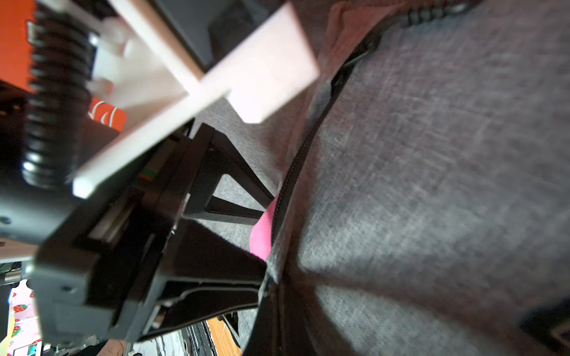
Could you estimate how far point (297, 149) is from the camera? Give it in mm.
117 mm
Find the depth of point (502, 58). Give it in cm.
5 cm
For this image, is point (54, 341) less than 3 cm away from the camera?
no
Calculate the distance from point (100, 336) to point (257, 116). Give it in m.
0.11 m
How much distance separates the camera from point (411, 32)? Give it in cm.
7 cm
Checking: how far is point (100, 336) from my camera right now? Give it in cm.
8 cm
